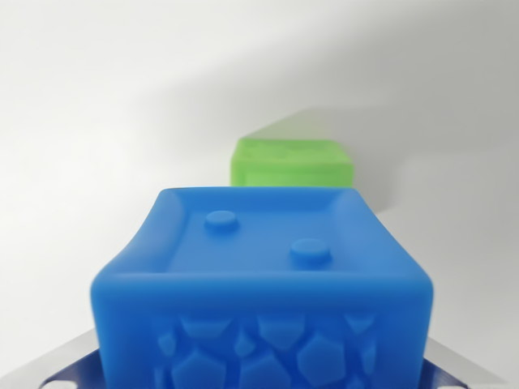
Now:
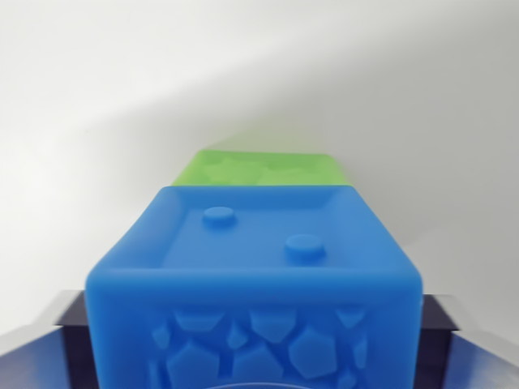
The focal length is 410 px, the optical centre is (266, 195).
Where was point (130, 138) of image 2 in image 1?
[190, 129]
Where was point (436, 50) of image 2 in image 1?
[408, 65]
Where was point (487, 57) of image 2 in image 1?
[445, 70]
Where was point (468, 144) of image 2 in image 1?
[432, 132]
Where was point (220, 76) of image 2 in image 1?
[256, 85]
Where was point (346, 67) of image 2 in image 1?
[345, 78]
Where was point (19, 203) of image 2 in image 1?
[108, 177]
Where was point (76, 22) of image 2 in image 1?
[155, 47]
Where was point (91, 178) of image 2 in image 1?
[161, 159]
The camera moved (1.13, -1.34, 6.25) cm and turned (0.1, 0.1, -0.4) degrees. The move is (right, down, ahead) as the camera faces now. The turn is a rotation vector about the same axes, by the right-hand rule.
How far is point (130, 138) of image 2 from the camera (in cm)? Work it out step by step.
Match in image 1: (190, 129)
Lens distortion: small
Without the rotation = (190, 129) rotated by (-0.1, -0.1, 0.4) degrees = (190, 129)
Parallax in x = 190 - 130 = 60 px
Pixels from centre = 190 - 266 = -76 px
Depth = (focal length × move right - pixels from centre × move ahead) / parallax = (410 × 1.13 - (-76) × 6.25) / 60 = (463.3 - (-475)) / 60 = 938.3 / 60 = 15.6 cm
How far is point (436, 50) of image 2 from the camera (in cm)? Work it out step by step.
Match in image 1: (408, 65)
Lens distortion: small
Without the rotation = (408, 65) rotated by (-0.1, -0.1, 0.4) degrees = (408, 67)
Parallax in x = 408 - 436 = -28 px
Pixels from centre = 408 - 266 = 142 px
Depth = (focal length × move right - pixels from centre × move ahead) / parallax = (410 × 1.13 - 142 × 6.25) / (-28) = (463.3 - 887.5) / (-28) = -424.2 / (-28) = 15.2 cm
